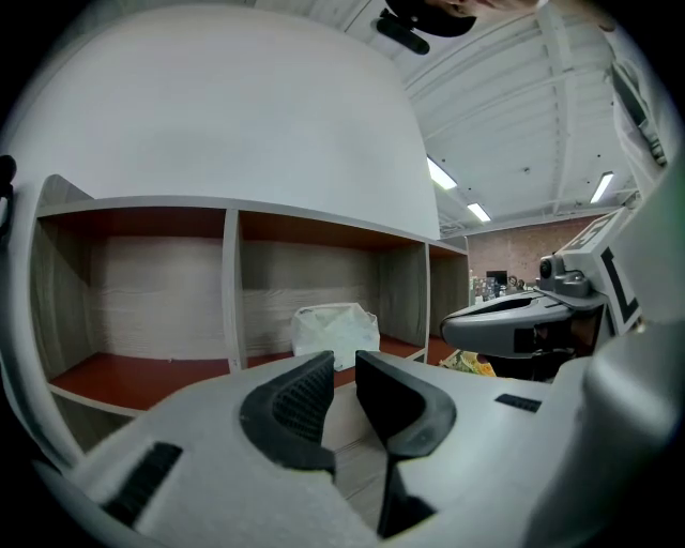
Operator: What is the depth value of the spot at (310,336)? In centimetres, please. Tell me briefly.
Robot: Estimated at 21.8 cm.
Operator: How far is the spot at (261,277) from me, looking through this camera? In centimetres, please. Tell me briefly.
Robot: 25.6 cm.
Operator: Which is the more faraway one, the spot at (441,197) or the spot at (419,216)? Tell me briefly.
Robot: The spot at (441,197) is deeper.
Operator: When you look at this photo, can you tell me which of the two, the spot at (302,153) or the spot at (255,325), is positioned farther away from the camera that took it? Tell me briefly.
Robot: The more distant is the spot at (302,153).
